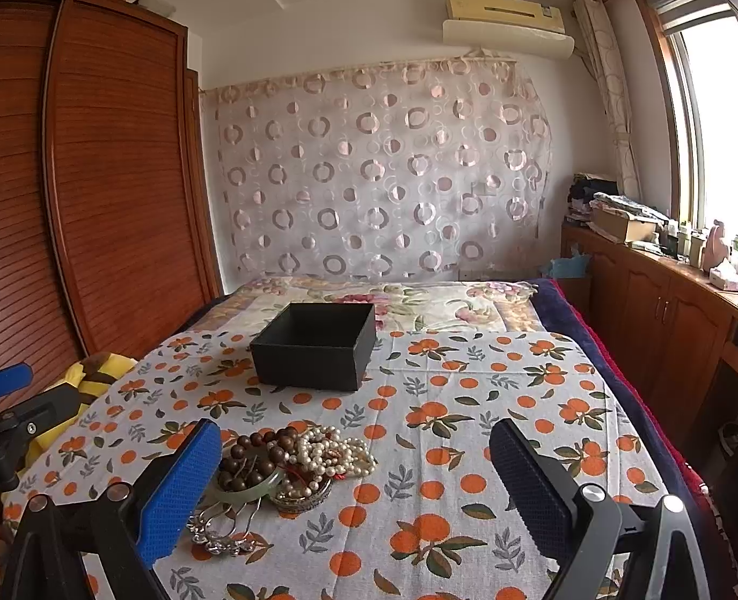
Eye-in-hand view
camera distance the point at (632, 238) minus the point at (111, 181) (m): 0.464
the point at (563, 411) to the point at (255, 328) straight line (m): 1.038
range the point at (360, 568) to the point at (531, 304) (m): 1.267
estimated depth of the point at (360, 568) (m): 0.166
est. distance the point at (632, 238) to the point at (466, 299) (m): 1.002
sensor-to-point at (563, 411) distance (m): 0.292
